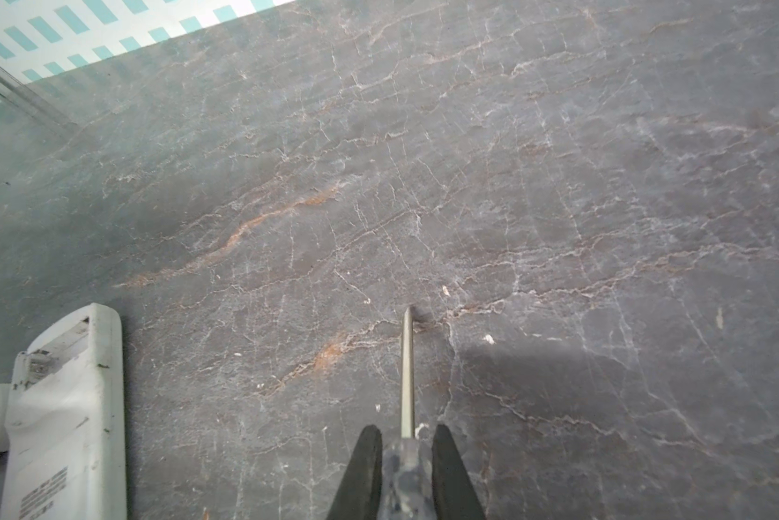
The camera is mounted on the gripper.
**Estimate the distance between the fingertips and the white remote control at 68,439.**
18.5cm

